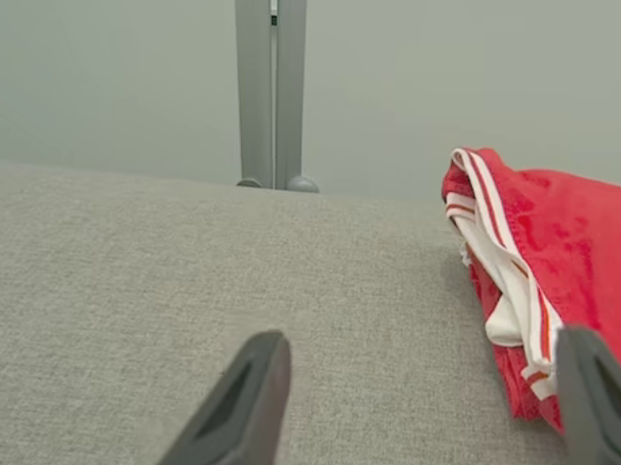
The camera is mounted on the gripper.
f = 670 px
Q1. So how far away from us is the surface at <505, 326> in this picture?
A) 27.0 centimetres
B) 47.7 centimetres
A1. A) 27.0 centimetres

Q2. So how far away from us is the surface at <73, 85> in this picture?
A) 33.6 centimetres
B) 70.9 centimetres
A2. B) 70.9 centimetres

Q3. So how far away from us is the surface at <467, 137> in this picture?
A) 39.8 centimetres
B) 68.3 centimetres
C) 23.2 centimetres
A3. B) 68.3 centimetres

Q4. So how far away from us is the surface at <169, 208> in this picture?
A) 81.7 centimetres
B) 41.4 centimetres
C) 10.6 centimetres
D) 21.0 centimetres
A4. B) 41.4 centimetres

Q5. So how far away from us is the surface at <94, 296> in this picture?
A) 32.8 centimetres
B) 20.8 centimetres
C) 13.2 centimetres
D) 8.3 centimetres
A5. A) 32.8 centimetres

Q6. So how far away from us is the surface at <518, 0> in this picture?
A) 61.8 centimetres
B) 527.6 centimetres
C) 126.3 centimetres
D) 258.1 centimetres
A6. A) 61.8 centimetres

